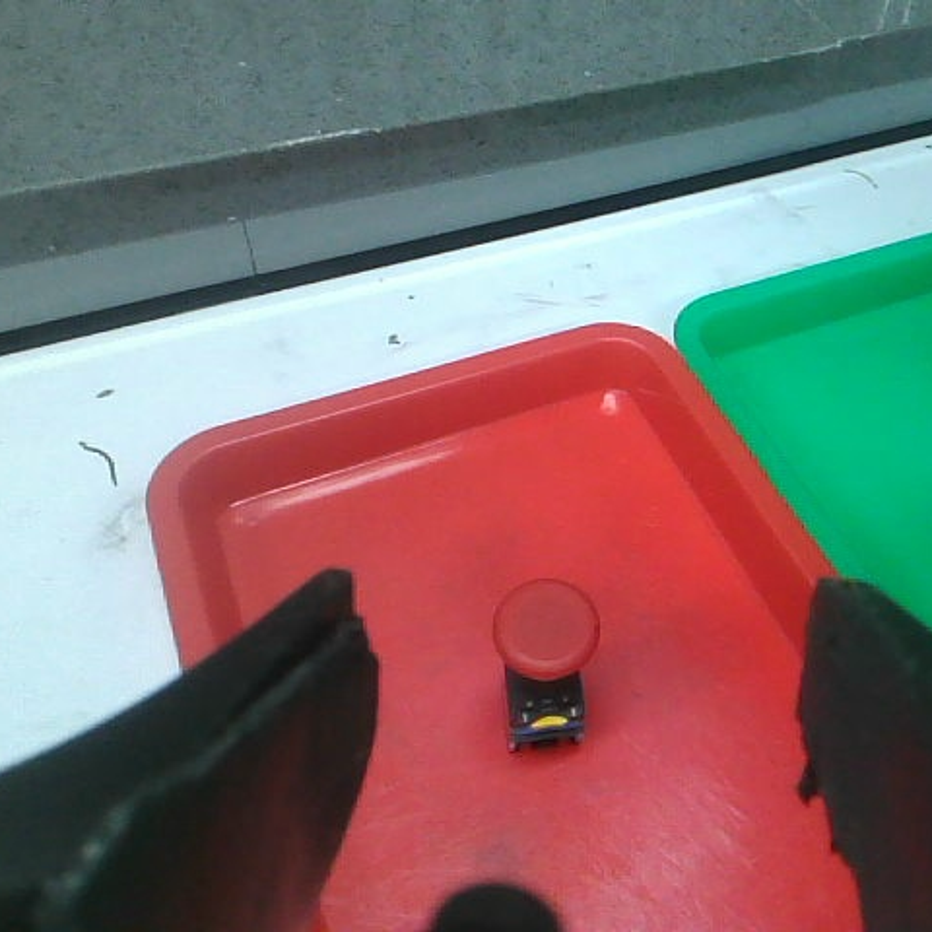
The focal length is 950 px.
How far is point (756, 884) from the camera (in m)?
0.357
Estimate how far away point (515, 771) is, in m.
0.377
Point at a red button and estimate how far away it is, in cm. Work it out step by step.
Pixel: (546, 626)
Edges: (494, 630), (599, 630)
Span in the image = 599 - 494 = 105 px
True span ≈ 3.7 cm
Distance = focal length · true span / span in the image = 950 · 3.7 / 105 = 33.5 cm
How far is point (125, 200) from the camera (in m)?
0.468
